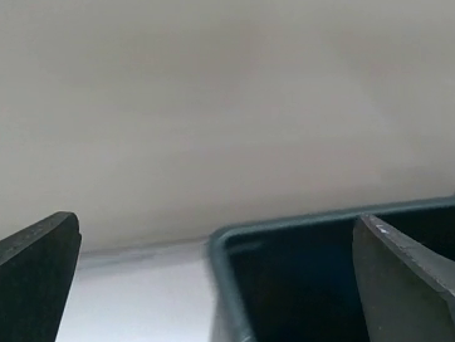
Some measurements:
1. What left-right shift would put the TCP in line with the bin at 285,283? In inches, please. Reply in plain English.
Compared with the fingertips, the bin at 285,283 sits off to the side by 2.1 in right.
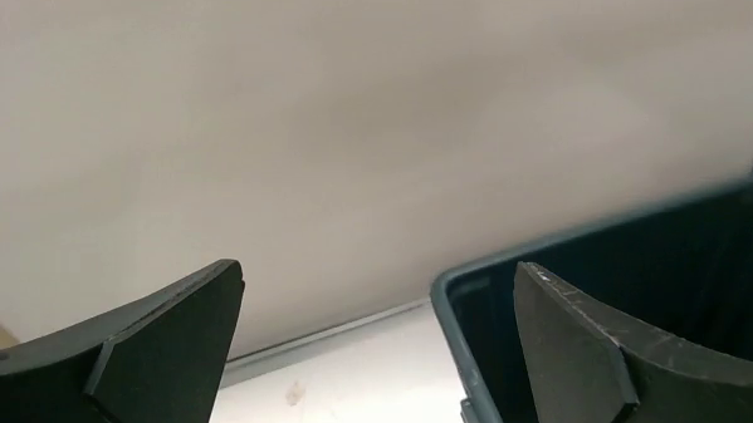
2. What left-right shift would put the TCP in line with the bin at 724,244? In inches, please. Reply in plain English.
Compared with the fingertips, the bin at 724,244 sits off to the side by 11.6 in right.
